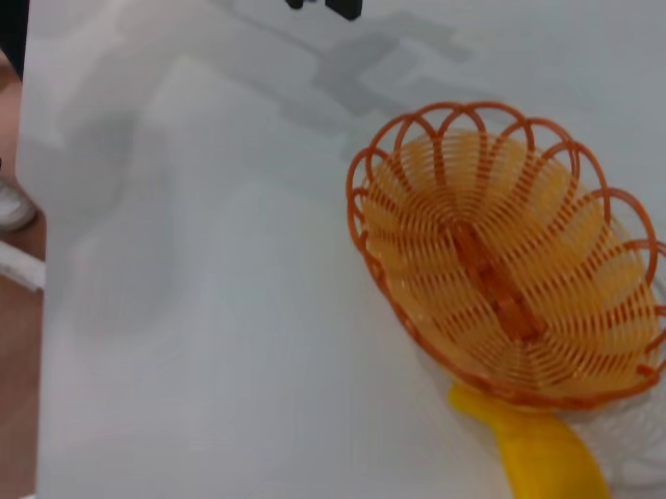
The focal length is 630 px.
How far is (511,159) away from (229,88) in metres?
0.216

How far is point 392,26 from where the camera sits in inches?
18.47

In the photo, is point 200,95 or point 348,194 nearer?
point 348,194

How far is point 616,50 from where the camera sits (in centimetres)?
41.7

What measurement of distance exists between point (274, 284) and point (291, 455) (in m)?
0.096

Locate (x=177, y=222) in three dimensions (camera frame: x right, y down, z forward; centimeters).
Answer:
(-9.8, -1.7, 38.3)

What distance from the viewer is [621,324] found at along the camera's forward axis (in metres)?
0.281

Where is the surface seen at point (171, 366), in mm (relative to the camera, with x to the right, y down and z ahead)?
(-86, 59, 324)

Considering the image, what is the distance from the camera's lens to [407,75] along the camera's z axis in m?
0.434

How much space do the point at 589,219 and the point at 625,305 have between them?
0.047 m

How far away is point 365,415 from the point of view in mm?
293

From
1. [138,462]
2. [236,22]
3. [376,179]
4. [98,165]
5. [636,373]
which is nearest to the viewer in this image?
[636,373]

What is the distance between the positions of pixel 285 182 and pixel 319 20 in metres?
0.167

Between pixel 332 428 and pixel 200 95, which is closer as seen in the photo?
pixel 332 428

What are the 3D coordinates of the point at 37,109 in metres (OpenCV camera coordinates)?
(-0.223, -0.105, 0.471)

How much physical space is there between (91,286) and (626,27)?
0.383m

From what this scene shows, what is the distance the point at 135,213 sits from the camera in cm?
39.3

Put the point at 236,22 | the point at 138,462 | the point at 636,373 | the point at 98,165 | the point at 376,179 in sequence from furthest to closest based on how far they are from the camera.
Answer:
the point at 236,22
the point at 98,165
the point at 376,179
the point at 138,462
the point at 636,373

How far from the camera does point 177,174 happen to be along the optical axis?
40.9 centimetres

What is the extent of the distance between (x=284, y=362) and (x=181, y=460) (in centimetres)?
6.5

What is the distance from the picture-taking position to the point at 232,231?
373 millimetres

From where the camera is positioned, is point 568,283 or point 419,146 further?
point 419,146

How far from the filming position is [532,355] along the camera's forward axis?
0.290m
